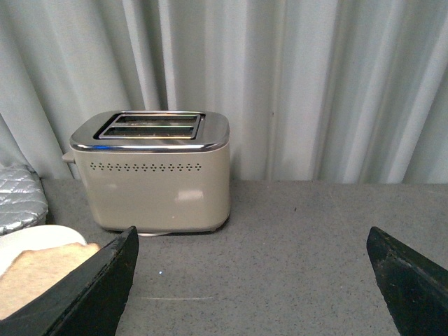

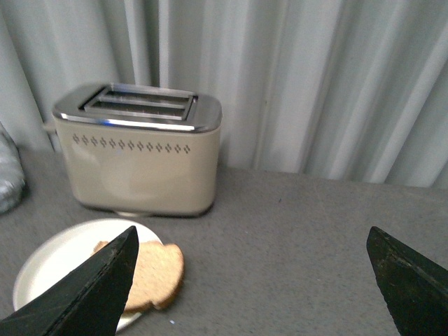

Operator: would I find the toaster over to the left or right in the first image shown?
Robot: Left.
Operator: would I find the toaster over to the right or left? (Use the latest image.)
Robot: Left.
